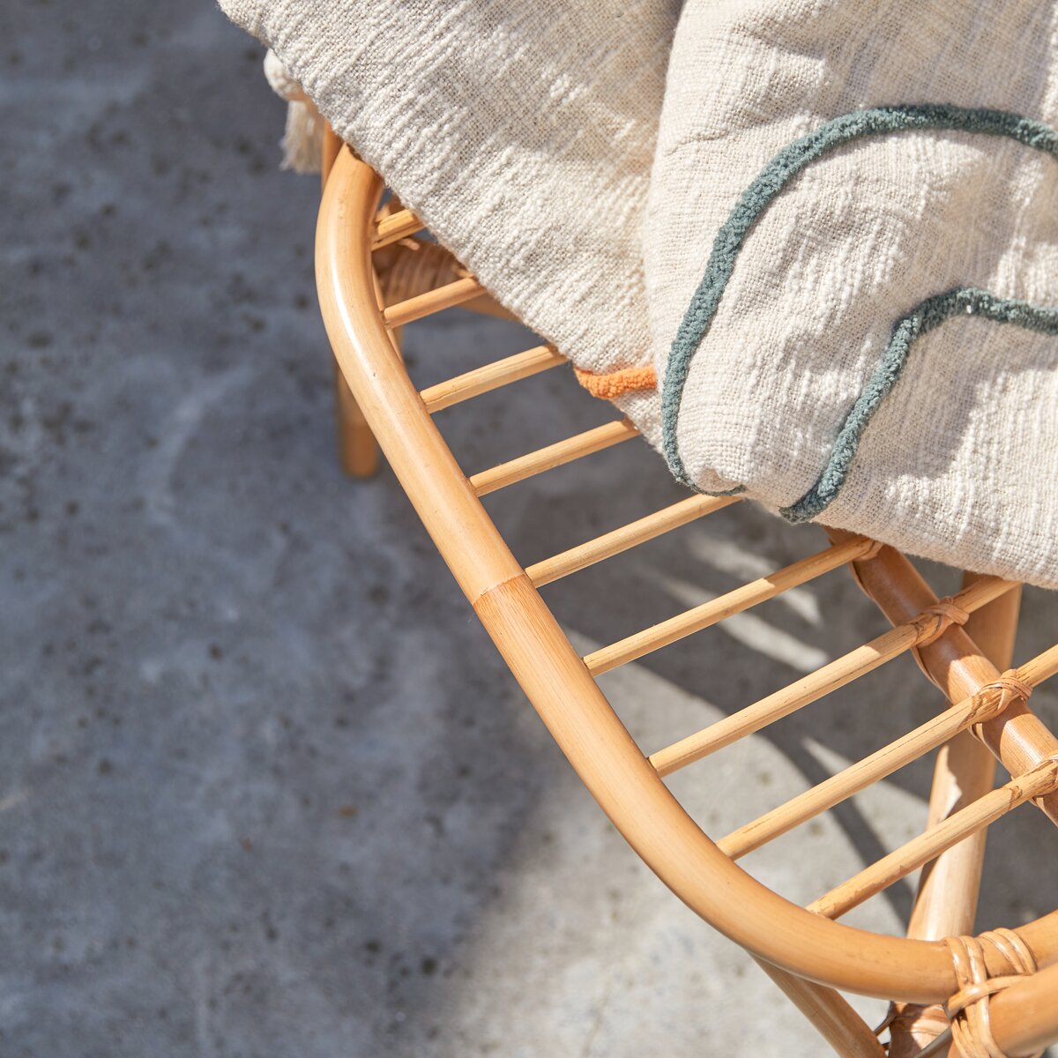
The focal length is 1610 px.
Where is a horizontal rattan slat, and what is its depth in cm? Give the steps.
Position in the image: (815, 681)
Edge pixels: (657, 767), (1012, 583)
Span in the image = sqrt((1012 - 657)**2 + (767 - 583)**2) = 400 px
Real span ~ 20.9 cm
Depth = focal length * real span / span in the image = 1610 * 20.9 / 400 = 84.1 cm
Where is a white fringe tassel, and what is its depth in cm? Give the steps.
Position in the image: (296, 120)
Edge pixels: (274, 52), (312, 171)
Span in the image = sqrt((312 - 274)**2 + (171 - 52)**2) = 125 px
Real span ~ 7.7 cm
Depth = focal length * real span / span in the image = 1610 * 7.7 / 125 = 99.2 cm
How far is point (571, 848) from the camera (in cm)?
117.7
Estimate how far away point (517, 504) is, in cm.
125.6
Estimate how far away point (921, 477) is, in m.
0.827
